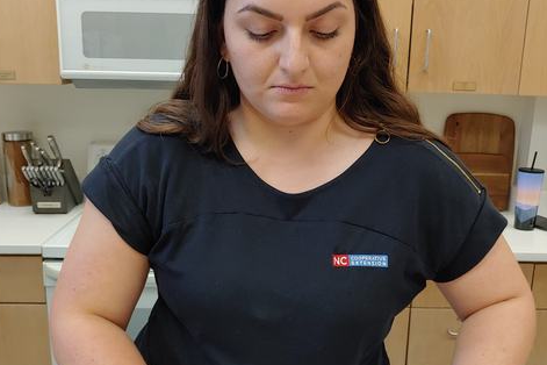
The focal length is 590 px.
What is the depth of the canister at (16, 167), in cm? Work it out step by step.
Endpoints: (17, 131), (17, 207)
Real span ≈ 29.6 cm
Span in the image = 207 - 131 = 76 px
Distance = focal length · real span / span in the image = 590 · 29.6 / 76 = 229.8 cm
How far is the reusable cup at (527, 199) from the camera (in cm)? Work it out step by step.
Endpoints: (530, 167), (525, 230)
Real span ≈ 22.4 cm
Span in the image = √((530 - 525)² + (230 - 167)²) = 63 px
Distance = focal length · real span / span in the image = 590 · 22.4 / 63 = 209.8 cm
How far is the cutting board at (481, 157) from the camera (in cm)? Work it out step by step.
Endpoints: (498, 113), (499, 210)
Real span ≈ 38.6 cm
Span in the image = √((499 - 498)² + (210 - 113)²) = 97 px
Distance = focal length · real span / span in the image = 590 · 38.6 / 97 = 234.8 cm
